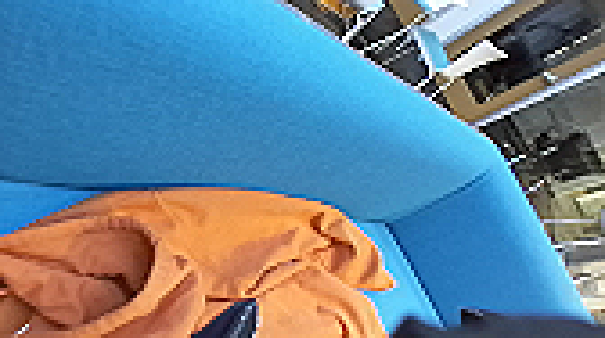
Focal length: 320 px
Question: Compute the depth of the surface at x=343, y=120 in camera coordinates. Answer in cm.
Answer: 46.8 cm from the camera.

